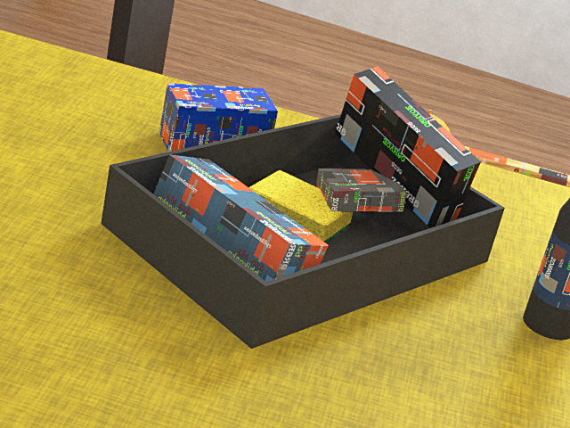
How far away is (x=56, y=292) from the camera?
1.29m

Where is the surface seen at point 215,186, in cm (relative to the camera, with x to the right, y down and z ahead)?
(-7.5, -2.9, 136.2)

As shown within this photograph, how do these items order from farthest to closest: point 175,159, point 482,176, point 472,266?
point 482,176 > point 472,266 > point 175,159

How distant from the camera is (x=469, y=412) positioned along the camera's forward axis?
1255 millimetres

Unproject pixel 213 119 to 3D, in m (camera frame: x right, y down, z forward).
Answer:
(-0.089, -0.118, 1.587)

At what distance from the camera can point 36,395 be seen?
1147 mm

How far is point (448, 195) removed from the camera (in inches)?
57.28

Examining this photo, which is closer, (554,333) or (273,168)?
(554,333)

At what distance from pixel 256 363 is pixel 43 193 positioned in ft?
1.19

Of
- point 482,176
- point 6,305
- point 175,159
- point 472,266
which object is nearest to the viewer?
point 6,305

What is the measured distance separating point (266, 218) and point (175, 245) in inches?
3.92

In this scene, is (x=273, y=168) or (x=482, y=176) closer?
(x=273, y=168)

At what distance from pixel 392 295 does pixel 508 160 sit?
5.647 feet

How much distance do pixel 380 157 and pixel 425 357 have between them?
0.30 meters

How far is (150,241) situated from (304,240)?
16.9 cm

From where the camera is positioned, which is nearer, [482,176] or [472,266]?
[472,266]

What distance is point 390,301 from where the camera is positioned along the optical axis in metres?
1.40

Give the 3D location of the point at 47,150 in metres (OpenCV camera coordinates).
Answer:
(-0.288, -0.077, 1.550)

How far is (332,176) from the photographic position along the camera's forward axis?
4.963 feet

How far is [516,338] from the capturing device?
139.0cm

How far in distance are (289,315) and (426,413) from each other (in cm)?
16.9

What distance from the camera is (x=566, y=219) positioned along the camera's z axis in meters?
1.35

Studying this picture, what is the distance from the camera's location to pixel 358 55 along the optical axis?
160.35 inches
